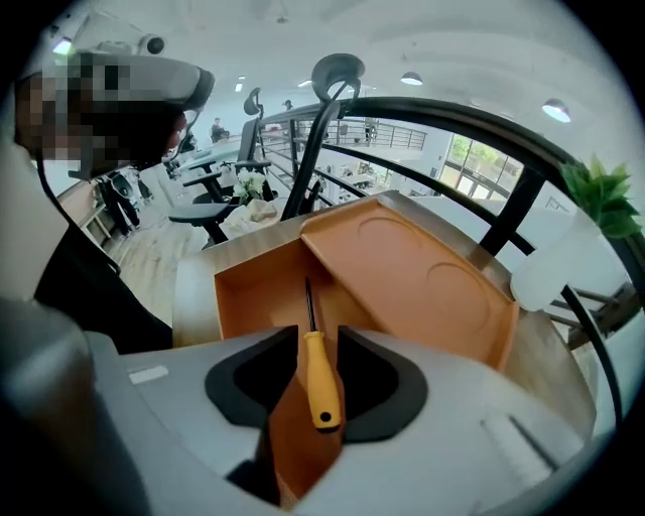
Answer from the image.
The distance separating the surface at (395, 196) and the surface at (188, 213) is roughly 67.6 cm.
Of the surface at (249, 212) and the surface at (278, 237), the more distant from the viewpoint is the surface at (249, 212).
The camera sees the surface at (250, 128) at a depth of 87.7 cm.
Relative to the camera, the surface at (206, 160) sits at a depth of 107.5 cm.
The real-world distance between the surface at (278, 237) and the surface at (250, 128) is approximately 114.5 cm.
The range from the camera to the surface at (249, 250) is 27.1 cm.
